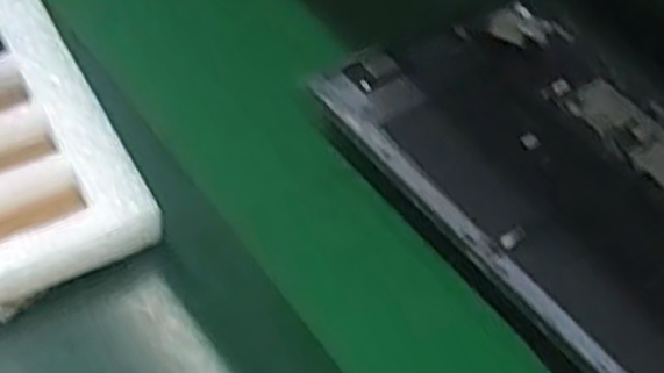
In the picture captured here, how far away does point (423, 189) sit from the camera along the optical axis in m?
0.419

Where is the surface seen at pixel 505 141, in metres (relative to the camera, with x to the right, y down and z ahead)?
(0.085, -0.023, 0.458)

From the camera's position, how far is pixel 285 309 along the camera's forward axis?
39.3 cm

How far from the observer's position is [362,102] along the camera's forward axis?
454mm

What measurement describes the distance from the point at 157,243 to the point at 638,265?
0.715ft

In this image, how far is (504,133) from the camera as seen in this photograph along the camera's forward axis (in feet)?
1.514

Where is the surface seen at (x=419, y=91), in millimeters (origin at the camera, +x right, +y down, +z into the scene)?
(44, -49, 467)

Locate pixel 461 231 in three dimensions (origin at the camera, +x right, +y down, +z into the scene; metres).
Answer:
(0.056, 0.020, 0.408)

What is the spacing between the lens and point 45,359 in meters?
0.363

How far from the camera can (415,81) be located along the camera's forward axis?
1.542ft

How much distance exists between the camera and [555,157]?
46.0cm

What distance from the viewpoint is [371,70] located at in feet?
1.525

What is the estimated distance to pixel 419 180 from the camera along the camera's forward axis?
421 millimetres
